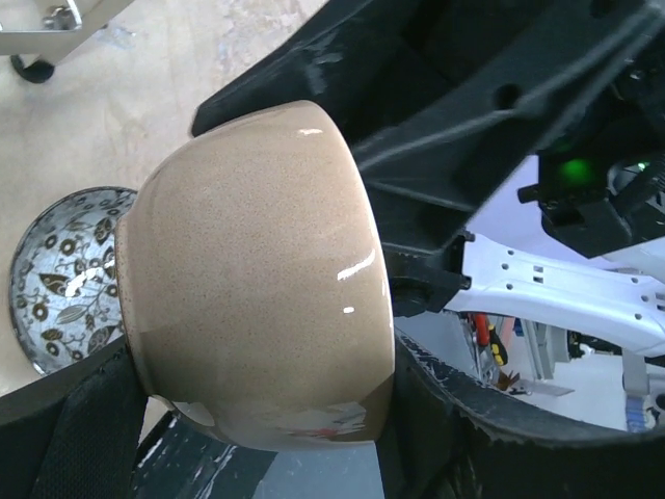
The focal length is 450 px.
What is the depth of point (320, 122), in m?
0.116
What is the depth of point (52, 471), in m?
0.072
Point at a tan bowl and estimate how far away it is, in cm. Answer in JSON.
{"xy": [250, 255], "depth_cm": 10.2}
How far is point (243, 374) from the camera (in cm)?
10.4
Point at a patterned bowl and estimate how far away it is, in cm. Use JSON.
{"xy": [63, 283], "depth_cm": 27.3}
